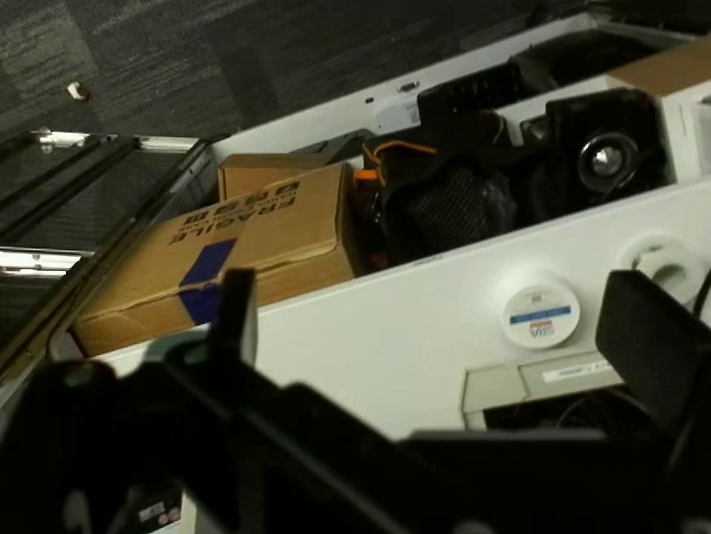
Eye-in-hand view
Question: So which is further, point [230, 229] or point [583, 445]?
Answer: point [230, 229]

Question: So which is further, point [312, 403] or point [239, 245]?
Answer: point [239, 245]

Question: So which is further, point [234, 448] or point [226, 286]?
Answer: point [226, 286]

Question: Depth estimate for point [558, 321], please. (in metres) Number only.
Answer: 0.545

